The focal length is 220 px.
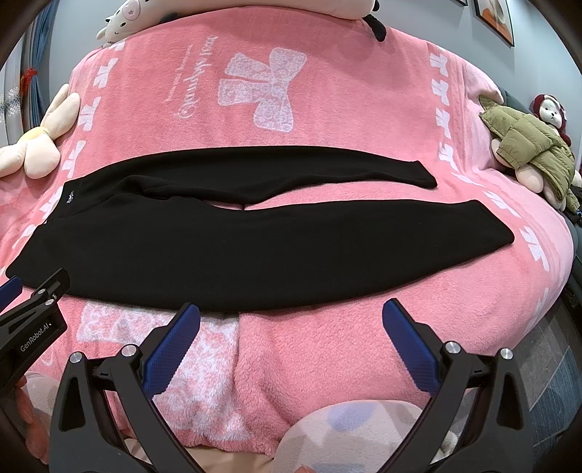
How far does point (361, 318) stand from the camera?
182 millimetres

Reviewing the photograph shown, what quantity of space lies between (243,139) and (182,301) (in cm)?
41.0

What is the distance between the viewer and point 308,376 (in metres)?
0.145

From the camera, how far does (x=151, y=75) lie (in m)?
0.414

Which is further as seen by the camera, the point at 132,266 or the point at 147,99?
the point at 147,99

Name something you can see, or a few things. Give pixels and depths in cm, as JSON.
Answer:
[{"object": "bed", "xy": [327, 349], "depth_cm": 16.2}]

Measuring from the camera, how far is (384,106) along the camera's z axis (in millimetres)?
521

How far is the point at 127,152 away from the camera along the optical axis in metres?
0.419

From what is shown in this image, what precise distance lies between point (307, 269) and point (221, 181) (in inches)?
9.97

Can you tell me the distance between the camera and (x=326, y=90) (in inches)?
19.59

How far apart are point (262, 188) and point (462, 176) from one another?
0.575 m

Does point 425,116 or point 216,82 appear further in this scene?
point 425,116

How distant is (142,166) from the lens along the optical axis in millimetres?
380

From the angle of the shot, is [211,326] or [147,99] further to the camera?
[147,99]

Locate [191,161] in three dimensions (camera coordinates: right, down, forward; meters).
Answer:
(-0.199, -0.154, 0.405)

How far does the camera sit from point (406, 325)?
3.24 inches

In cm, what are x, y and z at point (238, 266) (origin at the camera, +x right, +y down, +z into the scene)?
(-5.1, 2.9, 21.9)

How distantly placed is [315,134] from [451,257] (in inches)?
15.97
